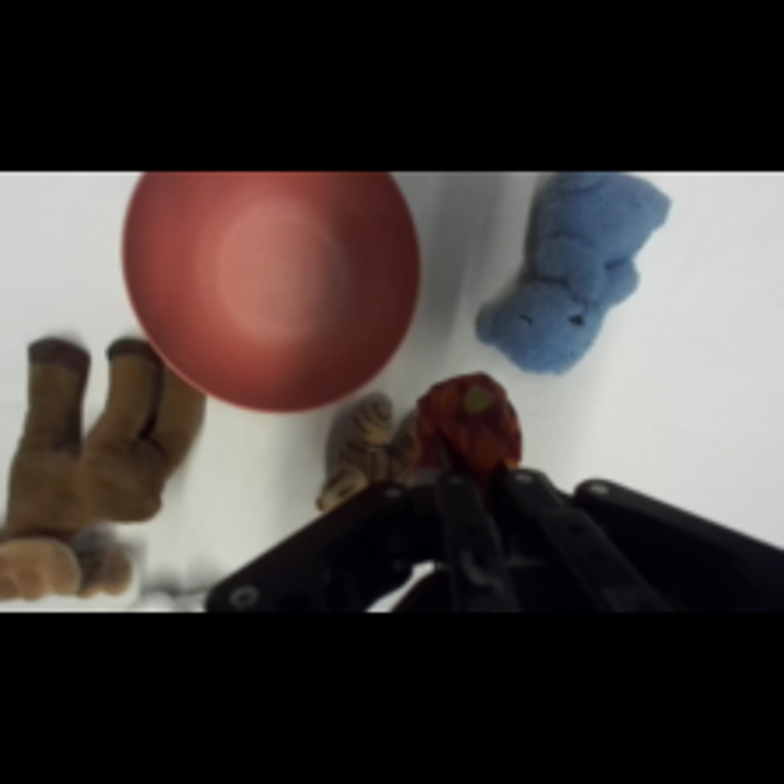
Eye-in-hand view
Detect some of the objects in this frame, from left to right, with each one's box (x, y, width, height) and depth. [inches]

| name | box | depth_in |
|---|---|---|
| brown stuffed animal | [0, 340, 206, 262] | 11.3 |
| red bowl | [126, 172, 294, 241] | 12.4 |
| striped tan stuffed toy | [318, 399, 98, 112] | 12.9 |
| blue stuffed bear | [480, 172, 192, 202] | 10.7 |

